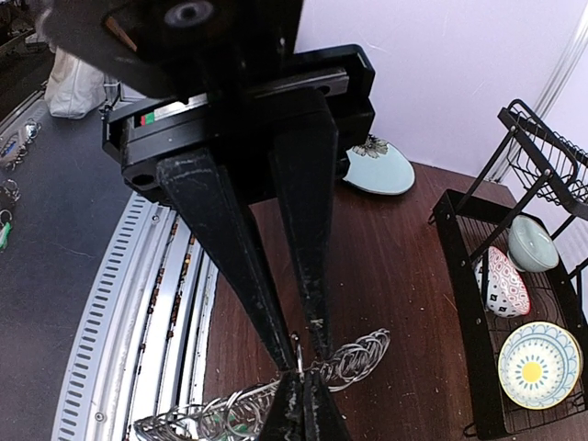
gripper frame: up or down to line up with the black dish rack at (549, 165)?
up
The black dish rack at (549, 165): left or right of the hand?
right
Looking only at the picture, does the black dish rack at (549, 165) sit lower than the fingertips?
no
